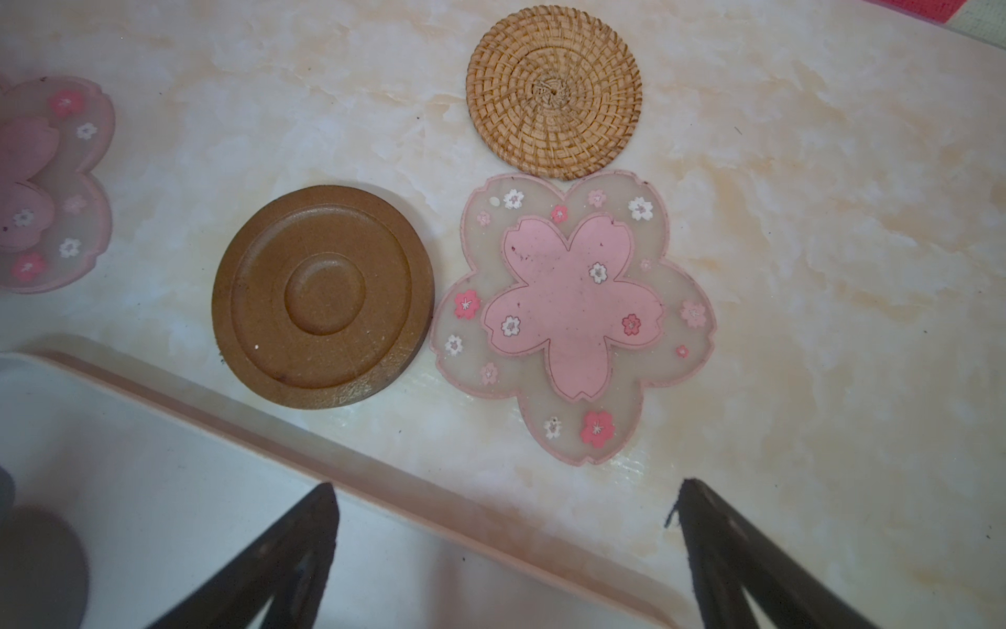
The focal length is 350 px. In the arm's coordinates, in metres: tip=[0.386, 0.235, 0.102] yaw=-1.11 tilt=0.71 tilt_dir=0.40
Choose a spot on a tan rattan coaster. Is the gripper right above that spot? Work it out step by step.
Tan rattan coaster: pixel (553, 86)
Where the gripper would land: (497, 455)
Offset right in the image ≈ 0.032 m
Offset up in the image ≈ 0.201 m
Image right, in the arm's axes = (cos(yaw), sin(yaw)) = (cos(-1.11), sin(-1.11)) = (0.445, -0.896)
Image up, in the arm's axes = (-sin(yaw), cos(yaw)) = (0.896, 0.445)
Move = offset right * image right + offset up * image up = 0.032 * (0.445, -0.896) + 0.201 * (0.896, 0.445) = (0.194, 0.061) m
New position = tip + move = (0.386, 0.235) + (0.194, 0.061) = (0.580, 0.296) m
Length of the move = sqrt(0.194^2 + 0.061^2) = 0.203 m
Lined up (within 0.02 m)? 0.203 >= 0.02, so no
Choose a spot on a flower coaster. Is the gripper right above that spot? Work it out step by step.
Flower coaster: pixel (574, 322)
Where the gripper would land: (497, 455)
Offset right in the image ≈ 0.041 m
Offset up in the image ≈ 0.065 m
Image right, in the arm's axes = (cos(yaw), sin(yaw)) = (cos(-1.11), sin(-1.11)) = (0.445, -0.896)
Image up, in the arm's axes = (-sin(yaw), cos(yaw)) = (0.896, 0.445)
Move = offset right * image right + offset up * image up = 0.041 * (0.445, -0.896) + 0.065 * (0.896, 0.445) = (0.076, -0.008) m
New position = tip + move = (0.386, 0.235) + (0.076, -0.008) = (0.462, 0.227) m
Length of the move = sqrt(0.076^2 + (-0.008)^2) = 0.076 m
Lined up (within 0.02 m)? 0.076 >= 0.02, so no
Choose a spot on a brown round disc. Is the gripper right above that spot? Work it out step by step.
Brown round disc: pixel (323, 286)
Where the gripper would land: (497, 455)
Offset right in the image ≈ -0.095 m
Offset up in the image ≈ 0.079 m
Image right, in the arm's axes = (cos(yaw), sin(yaw)) = (cos(-1.11), sin(-1.11)) = (0.445, -0.896)
Image up, in the arm's axes = (-sin(yaw), cos(yaw)) = (0.896, 0.445)
Move = offset right * image right + offset up * image up = -0.095 * (0.445, -0.896) + 0.079 * (0.896, 0.445) = (0.029, 0.120) m
New position = tip + move = (0.386, 0.235) + (0.029, 0.120) = (0.415, 0.355) m
Length of the move = sqrt(0.029^2 + 0.120^2) = 0.123 m
Lined up (within 0.02 m)? 0.123 >= 0.02, so no
